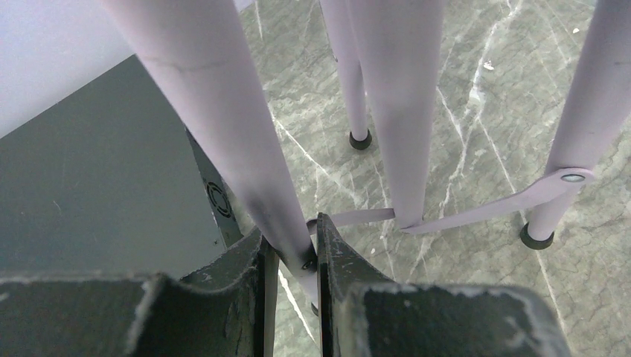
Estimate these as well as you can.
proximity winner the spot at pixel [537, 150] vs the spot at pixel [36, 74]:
The spot at pixel [537, 150].
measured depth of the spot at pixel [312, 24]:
36.5 centimetres.
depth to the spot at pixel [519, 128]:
26.6 centimetres.
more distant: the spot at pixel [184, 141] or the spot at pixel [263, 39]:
The spot at pixel [263, 39].
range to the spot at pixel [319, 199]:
29.3 centimetres.
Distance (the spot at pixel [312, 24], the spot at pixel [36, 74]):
32.0 centimetres.
